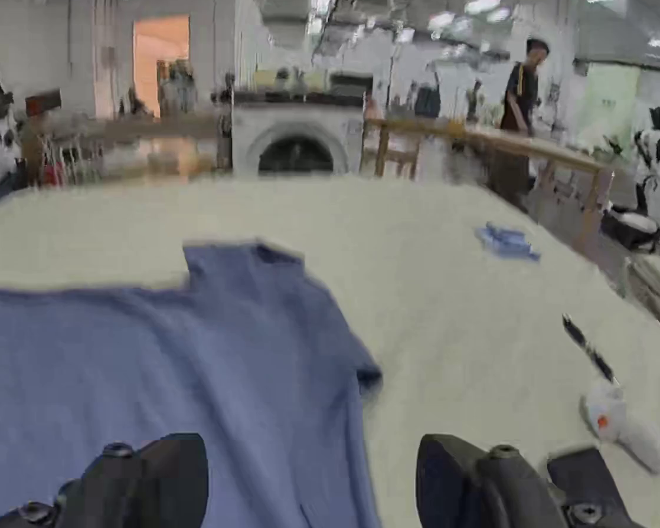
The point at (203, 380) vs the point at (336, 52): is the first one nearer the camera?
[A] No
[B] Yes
B
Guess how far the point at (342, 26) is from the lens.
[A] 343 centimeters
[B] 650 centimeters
B
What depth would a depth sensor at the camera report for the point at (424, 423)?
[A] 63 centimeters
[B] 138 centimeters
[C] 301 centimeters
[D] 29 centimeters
D
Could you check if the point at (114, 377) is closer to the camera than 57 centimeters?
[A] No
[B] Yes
B
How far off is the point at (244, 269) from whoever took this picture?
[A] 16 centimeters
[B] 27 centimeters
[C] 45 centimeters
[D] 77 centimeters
C
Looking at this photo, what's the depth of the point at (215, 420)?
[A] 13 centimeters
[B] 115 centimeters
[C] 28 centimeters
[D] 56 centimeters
C
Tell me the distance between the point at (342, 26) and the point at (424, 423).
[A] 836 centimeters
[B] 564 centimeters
A
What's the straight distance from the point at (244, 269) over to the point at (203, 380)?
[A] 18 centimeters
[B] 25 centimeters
A
